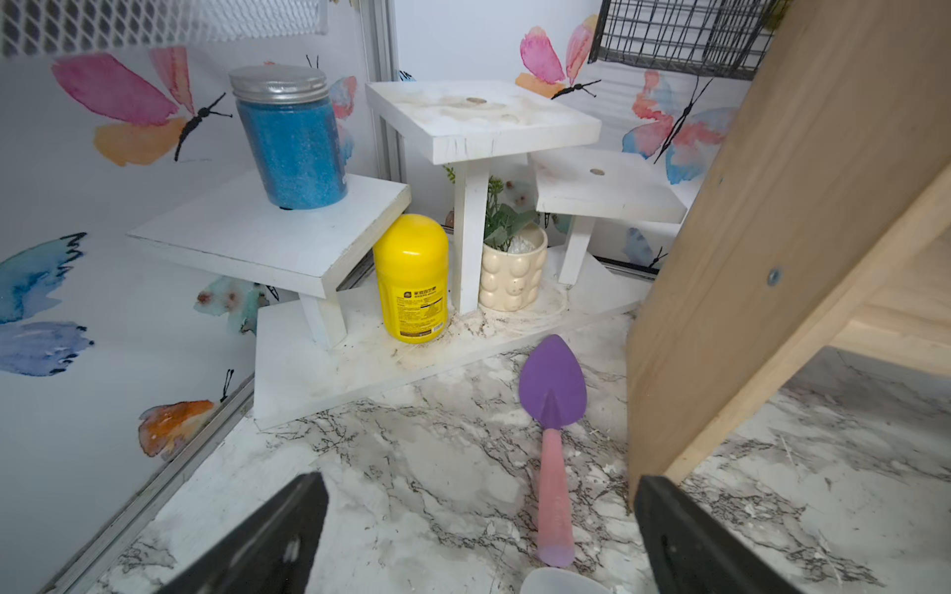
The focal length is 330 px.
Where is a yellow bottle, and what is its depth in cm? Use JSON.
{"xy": [411, 277], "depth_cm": 30.9}
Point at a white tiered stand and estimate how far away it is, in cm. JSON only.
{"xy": [484, 124], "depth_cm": 23.2}
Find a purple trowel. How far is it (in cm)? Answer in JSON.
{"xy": [553, 390], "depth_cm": 34.9}
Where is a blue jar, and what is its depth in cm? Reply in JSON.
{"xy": [290, 138], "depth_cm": 23.8}
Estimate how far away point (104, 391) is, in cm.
27.9
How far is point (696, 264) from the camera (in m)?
0.272
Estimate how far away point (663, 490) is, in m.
0.084
